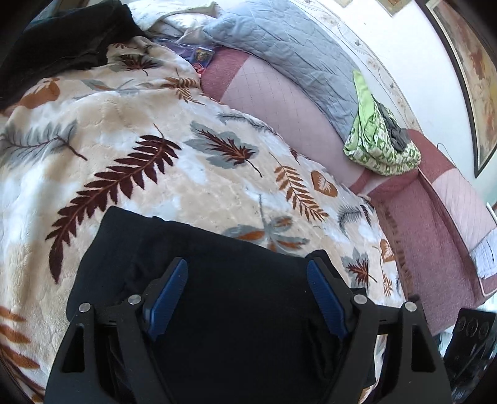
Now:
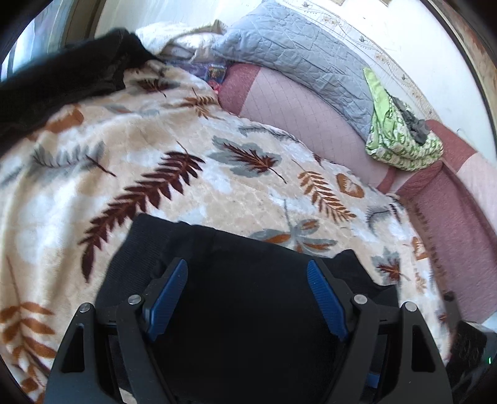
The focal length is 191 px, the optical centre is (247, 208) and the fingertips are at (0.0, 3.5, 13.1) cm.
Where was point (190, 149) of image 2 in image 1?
[167, 134]
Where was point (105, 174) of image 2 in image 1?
[76, 157]
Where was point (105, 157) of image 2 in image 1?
[77, 138]
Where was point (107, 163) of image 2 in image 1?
[79, 144]
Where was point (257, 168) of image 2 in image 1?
[234, 159]
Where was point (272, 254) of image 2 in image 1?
[250, 253]
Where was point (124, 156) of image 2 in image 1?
[97, 138]
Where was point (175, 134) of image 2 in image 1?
[153, 117]
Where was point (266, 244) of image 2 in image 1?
[242, 243]
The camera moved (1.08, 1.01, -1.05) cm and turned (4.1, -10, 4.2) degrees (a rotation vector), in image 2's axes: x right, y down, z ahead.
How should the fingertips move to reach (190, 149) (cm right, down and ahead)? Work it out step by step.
Match in image 1: (167, 134)
Lens distortion: too large to triangulate
Depth by eye: about 28.9 cm
Right of the camera: about -9.3 cm
Down from the camera: about -9.4 cm
Offset = (right, down, depth) - fingertips = (-9.3, -9.4, 28.9) - (0.0, 3.5, 13.1) = (-9.3, -12.9, 15.8) cm
Between the fingers? no
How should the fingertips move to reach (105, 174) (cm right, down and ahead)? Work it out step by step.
Match in image 1: (76, 157)
Lens distortion: too large to triangulate
Depth by eye: about 17.9 cm
Right of the camera: about -16.9 cm
Down from the camera: about -4.0 cm
Offset = (right, down, depth) - fingertips = (-16.9, -4.0, 17.9) - (0.0, 3.5, 13.1) = (-16.9, -7.5, 4.8) cm
Between the fingers? no
